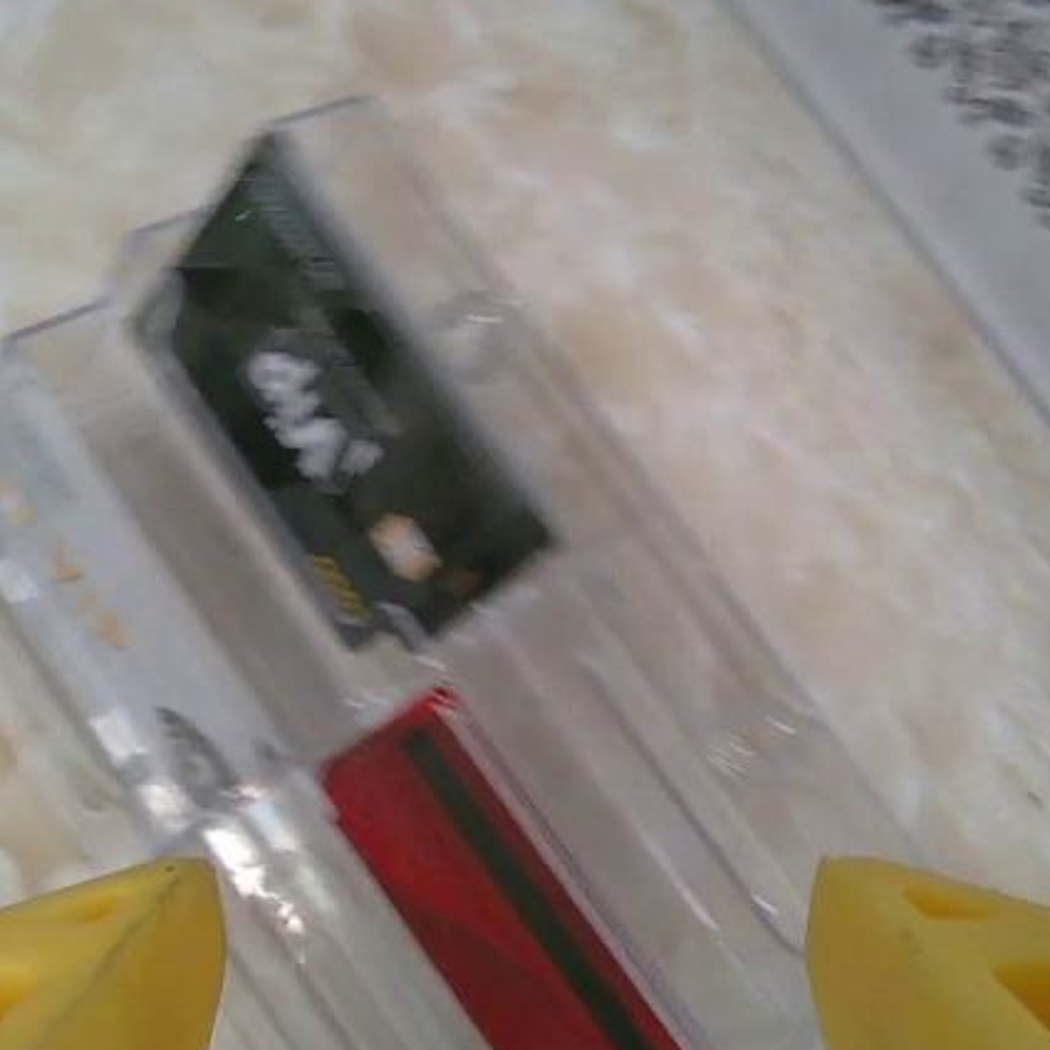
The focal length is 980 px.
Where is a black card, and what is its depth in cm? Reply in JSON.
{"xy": [404, 516], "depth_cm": 17.6}
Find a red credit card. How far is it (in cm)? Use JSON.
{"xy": [526, 962], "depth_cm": 17.5}
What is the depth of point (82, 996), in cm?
6.6
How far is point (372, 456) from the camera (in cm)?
17.5
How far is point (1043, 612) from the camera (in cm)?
38.7
